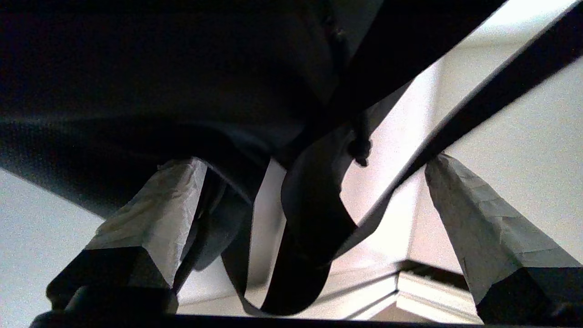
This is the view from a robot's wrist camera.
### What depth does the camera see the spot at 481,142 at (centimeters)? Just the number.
60.4

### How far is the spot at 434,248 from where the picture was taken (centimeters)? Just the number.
60.9

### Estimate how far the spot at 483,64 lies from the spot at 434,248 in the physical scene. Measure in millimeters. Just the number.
395

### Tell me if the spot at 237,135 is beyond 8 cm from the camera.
yes

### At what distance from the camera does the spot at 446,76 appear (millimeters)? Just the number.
645

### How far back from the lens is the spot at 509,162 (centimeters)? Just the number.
56.8

